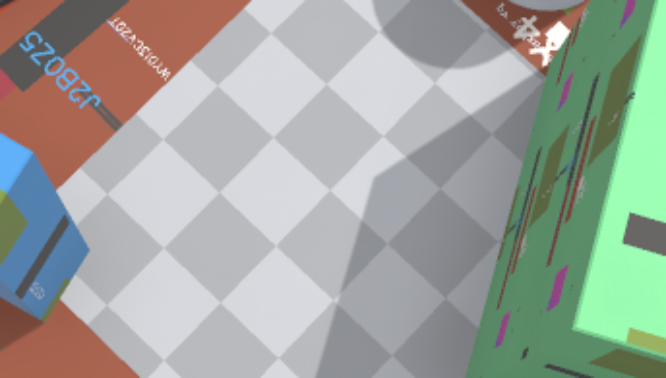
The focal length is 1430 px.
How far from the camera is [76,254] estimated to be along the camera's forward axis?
0.577m

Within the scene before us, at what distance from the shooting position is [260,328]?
0.595m

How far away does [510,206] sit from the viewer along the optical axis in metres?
0.613

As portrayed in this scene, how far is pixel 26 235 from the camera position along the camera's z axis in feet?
1.589

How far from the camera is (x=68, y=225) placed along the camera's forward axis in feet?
1.761

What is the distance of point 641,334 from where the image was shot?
39.0cm

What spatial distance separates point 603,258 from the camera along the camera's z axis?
0.394m

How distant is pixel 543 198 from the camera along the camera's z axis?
1.713 feet
